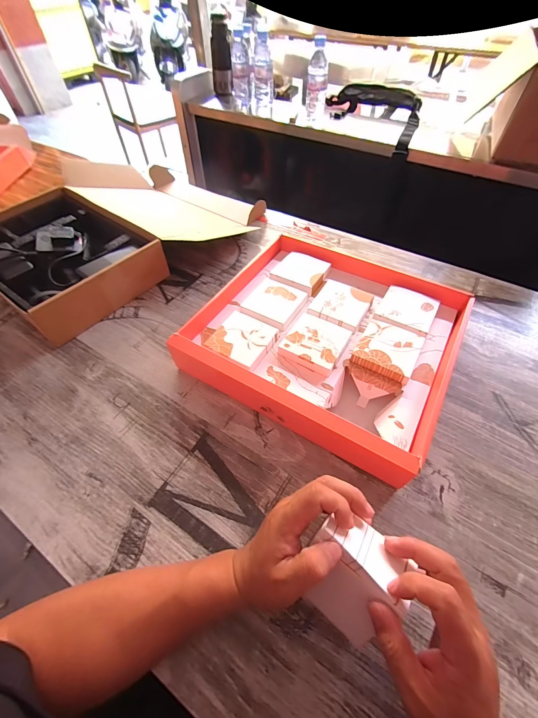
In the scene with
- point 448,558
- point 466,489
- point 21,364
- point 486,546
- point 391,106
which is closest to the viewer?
point 448,558

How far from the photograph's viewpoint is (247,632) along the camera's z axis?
30.9 centimetres

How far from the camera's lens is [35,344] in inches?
21.55

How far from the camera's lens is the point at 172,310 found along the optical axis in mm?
598

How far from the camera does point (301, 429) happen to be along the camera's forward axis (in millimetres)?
428

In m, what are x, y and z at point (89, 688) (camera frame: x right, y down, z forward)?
(-0.146, 0.267, 0.250)

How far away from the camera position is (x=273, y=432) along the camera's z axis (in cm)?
44.0

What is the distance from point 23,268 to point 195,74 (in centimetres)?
103.6

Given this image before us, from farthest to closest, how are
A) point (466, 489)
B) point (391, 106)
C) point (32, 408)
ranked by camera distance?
1. point (391, 106)
2. point (32, 408)
3. point (466, 489)

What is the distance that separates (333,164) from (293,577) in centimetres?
215.8

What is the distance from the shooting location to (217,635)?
310 millimetres

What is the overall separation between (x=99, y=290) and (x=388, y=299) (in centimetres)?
50.2

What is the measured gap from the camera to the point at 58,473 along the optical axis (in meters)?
0.408

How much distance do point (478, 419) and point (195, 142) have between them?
4.505ft

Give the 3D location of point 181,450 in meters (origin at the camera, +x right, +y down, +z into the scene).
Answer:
(-0.121, 0.126, 0.427)

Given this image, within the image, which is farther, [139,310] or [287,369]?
[139,310]

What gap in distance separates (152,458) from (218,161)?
2.105 metres

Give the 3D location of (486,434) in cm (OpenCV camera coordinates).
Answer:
(30.5, 10.6, 43.3)

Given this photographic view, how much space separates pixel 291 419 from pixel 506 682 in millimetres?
323

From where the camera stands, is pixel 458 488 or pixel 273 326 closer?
pixel 458 488

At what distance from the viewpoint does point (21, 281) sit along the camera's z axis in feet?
1.951

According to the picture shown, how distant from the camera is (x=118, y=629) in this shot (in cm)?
26.5

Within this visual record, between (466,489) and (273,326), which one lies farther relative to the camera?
(273,326)
